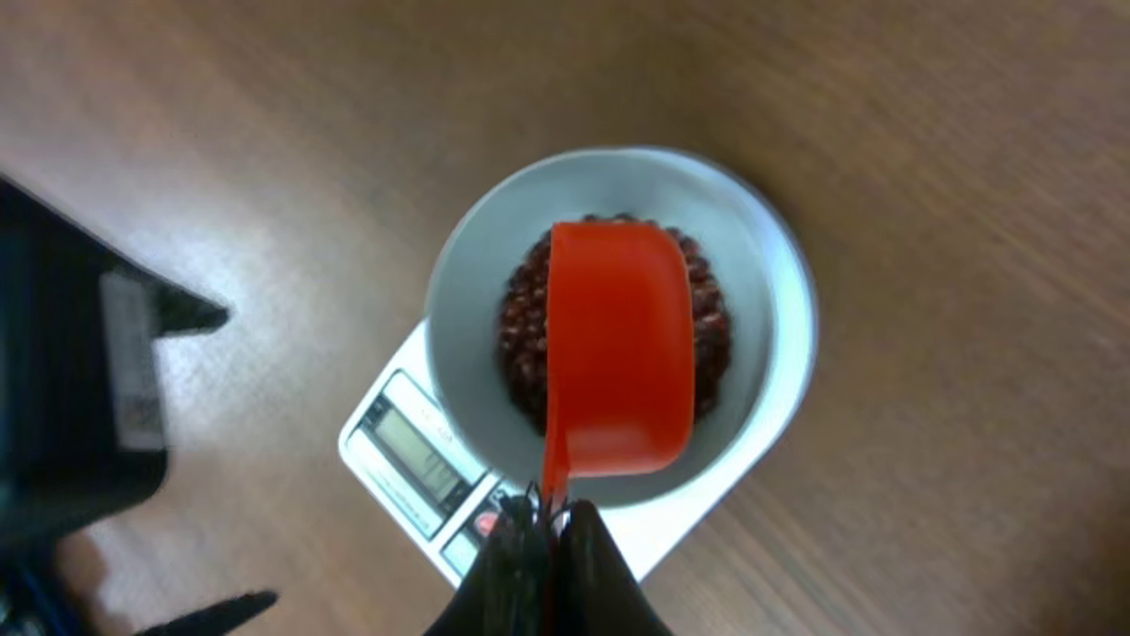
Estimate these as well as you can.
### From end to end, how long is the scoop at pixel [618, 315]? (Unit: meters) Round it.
0.06 m

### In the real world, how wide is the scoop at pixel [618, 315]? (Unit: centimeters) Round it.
3 cm

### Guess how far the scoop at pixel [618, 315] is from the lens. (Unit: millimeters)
120 mm

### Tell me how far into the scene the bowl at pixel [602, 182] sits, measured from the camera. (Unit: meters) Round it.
0.21 m

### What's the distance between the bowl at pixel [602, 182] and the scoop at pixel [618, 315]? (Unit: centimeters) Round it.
10 cm

